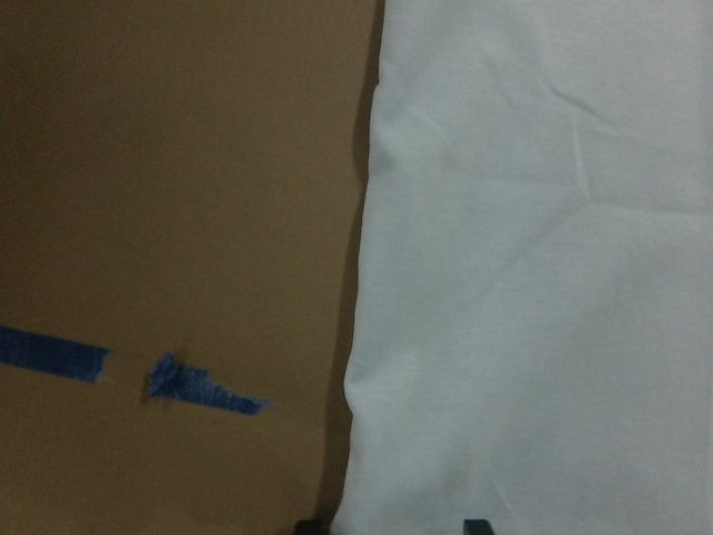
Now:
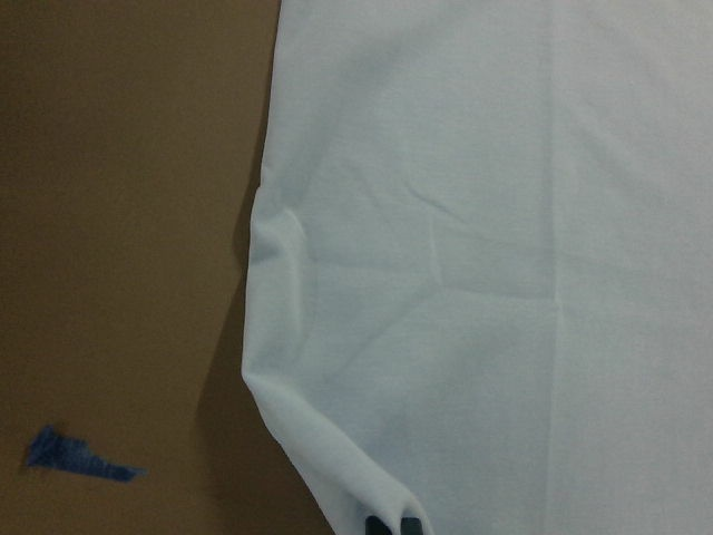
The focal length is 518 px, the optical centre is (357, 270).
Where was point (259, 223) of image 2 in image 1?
[379, 127]
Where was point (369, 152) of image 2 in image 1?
[501, 42]
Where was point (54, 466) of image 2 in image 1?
[176, 397]
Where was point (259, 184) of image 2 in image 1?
[377, 81]
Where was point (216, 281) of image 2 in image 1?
[336, 195]
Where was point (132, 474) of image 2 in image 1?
[257, 406]
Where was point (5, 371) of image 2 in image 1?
[117, 295]
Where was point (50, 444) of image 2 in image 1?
[171, 373]
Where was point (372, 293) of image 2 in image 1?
[510, 208]
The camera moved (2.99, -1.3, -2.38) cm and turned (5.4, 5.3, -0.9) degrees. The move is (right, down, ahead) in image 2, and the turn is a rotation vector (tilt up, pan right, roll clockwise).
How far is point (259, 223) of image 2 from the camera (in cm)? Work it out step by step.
Same point in image 1: (379, 127)
Lens distortion: small
Corrected for the turn = (379, 127) rotated by (-5.4, -5.3, 0.9) degrees = (333, 178)
Parallax in x = 333 - 259 = 74 px
Pixels from centre = 333 - 357 = -24 px
Depth = (focal length × move right - pixels from centre × move ahead) / parallax = (518 × 2.99 - (-24) × (-2.38)) / 74 = (1548.82 - 57.12) / 74 = 1491.7 / 74 = 20.2 cm
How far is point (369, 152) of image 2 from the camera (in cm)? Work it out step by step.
Same point in image 1: (501, 42)
Lens distortion: small
Corrected for the turn = (501, 42) rotated by (-5.4, -5.3, 0.9) degrees = (449, 104)
Parallax in x = 449 - 369 = 80 px
Pixels from centre = 449 - 357 = 92 px
Depth = (focal length × move right - pixels from centre × move ahead) / parallax = (518 × 2.99 - 92 × (-2.38)) / 80 = (1548.82 - (-218.96)) / 80 = 1767.78 / 80 = 22.1 cm
